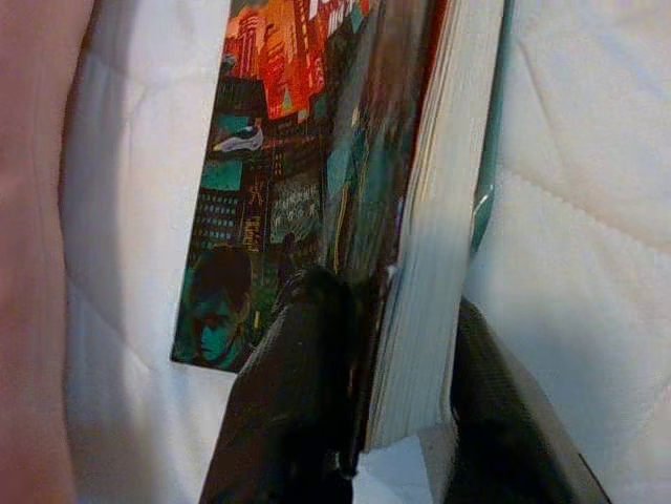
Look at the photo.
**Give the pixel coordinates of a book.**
<326, 158>

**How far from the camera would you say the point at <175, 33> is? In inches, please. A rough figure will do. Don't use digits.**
Seven inches.

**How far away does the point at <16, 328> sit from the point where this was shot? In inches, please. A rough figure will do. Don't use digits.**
Six inches.

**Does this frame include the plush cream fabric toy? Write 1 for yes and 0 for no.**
0

